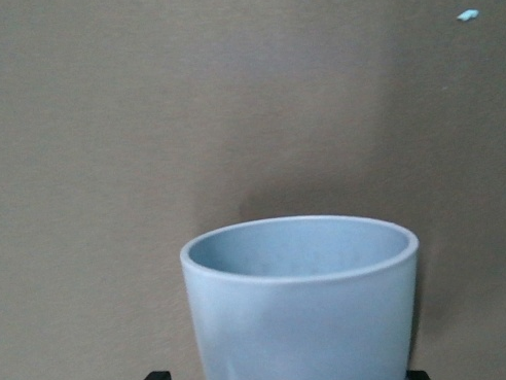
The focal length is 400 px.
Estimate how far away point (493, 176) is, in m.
0.170
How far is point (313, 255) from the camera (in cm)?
16.9
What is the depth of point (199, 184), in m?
0.173
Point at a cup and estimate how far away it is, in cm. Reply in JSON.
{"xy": [300, 300], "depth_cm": 10.8}
